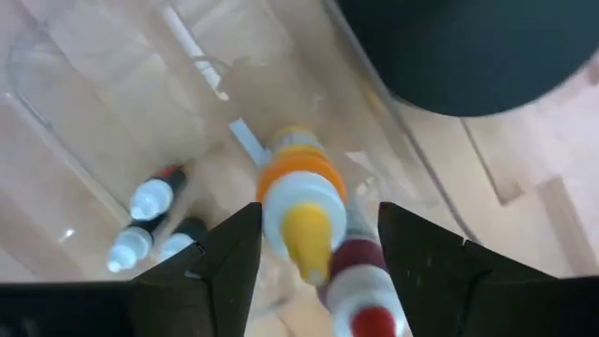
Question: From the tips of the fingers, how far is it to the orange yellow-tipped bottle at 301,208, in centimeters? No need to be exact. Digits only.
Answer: 2

